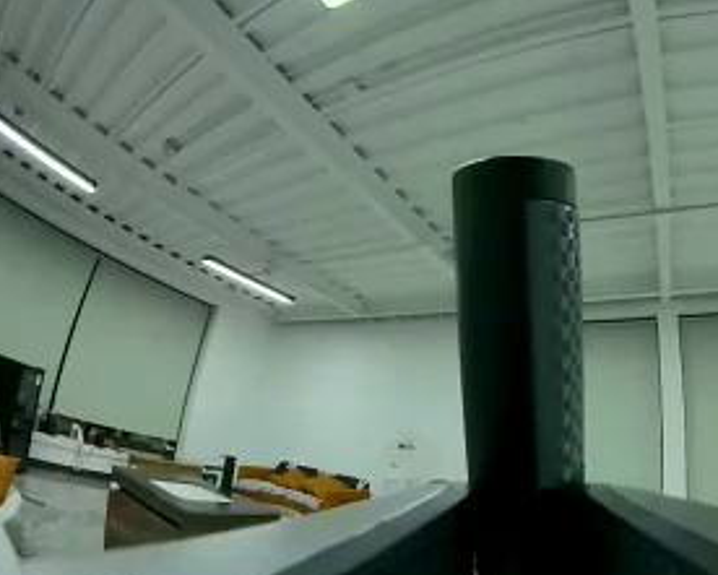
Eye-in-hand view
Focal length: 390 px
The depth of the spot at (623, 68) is 148 centimeters.
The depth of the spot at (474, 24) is 162 centimeters.
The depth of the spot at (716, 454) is 233 centimeters.
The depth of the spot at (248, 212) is 398 centimeters.
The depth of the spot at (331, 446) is 506 centimeters.
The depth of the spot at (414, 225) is 324 centimeters.
